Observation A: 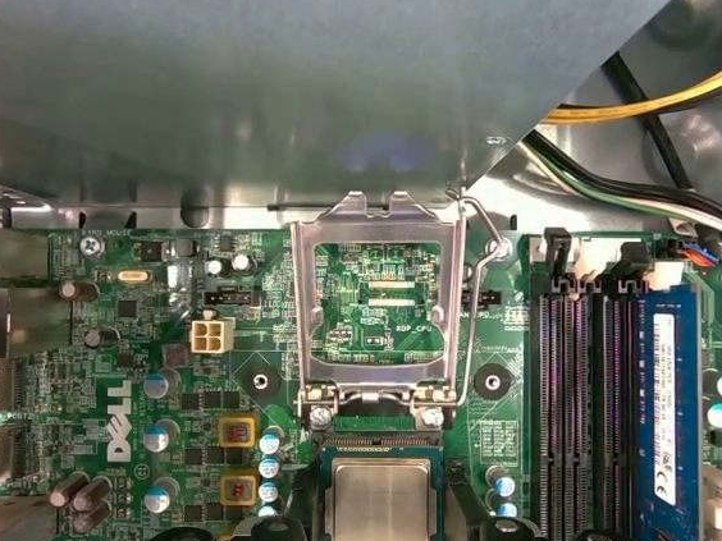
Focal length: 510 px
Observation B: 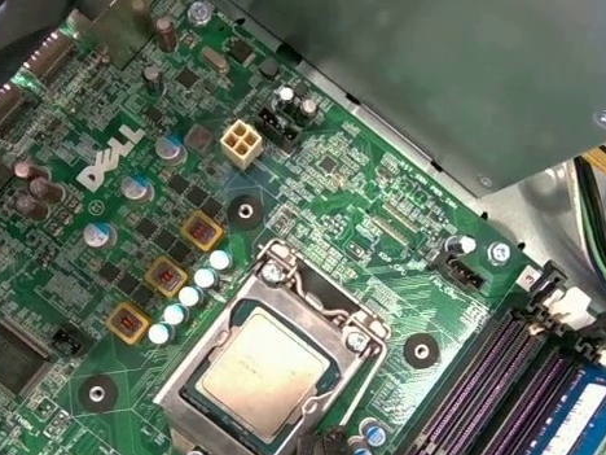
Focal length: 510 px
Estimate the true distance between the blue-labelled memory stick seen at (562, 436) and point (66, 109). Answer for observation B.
Around 0.190 m, point to point.
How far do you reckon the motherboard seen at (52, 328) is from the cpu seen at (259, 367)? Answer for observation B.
~0.067 m
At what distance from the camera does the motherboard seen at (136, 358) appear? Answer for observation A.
Somewhere near 0.163 m.
